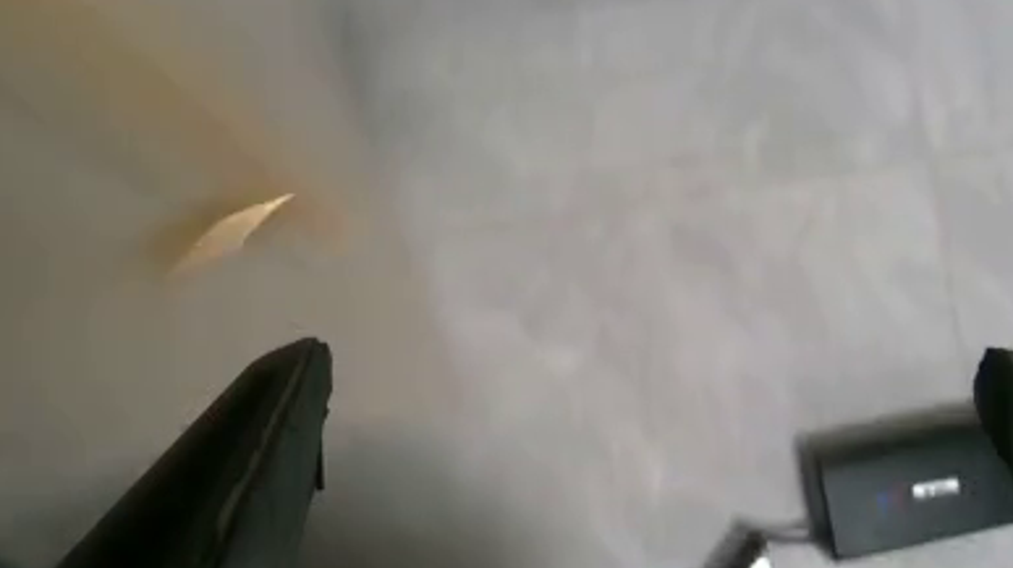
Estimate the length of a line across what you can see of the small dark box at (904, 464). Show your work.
Actual size ≈ 11.4 cm
Opposite edges: (895, 420), (920, 543)
Size in pixels = √((920 - 895)² + (543 - 420)²) = 126 px
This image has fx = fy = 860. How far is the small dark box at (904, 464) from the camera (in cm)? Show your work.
Distance = focal length · actual size / size in pixels = 860 · 11.4 / 126 = 77.8 cm
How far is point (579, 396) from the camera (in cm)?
76.8
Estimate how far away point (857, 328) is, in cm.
77.9
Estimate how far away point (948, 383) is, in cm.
78.0
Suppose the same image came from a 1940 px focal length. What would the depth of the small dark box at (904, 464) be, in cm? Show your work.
Distance = focal length · actual size / size in pixels = 1940 · 11.4 / 126 = 175.5 cm
